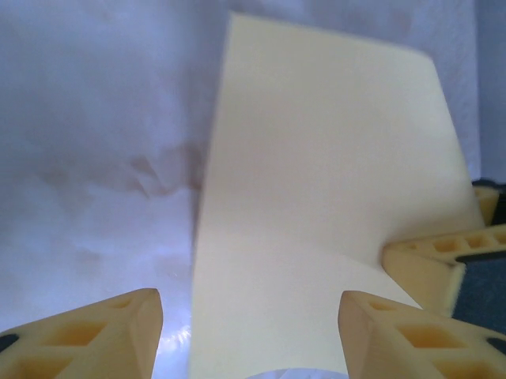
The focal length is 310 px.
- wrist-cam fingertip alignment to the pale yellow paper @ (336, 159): 4 centimeters right, 2 centimeters up
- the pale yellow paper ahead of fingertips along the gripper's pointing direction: 8 centimeters
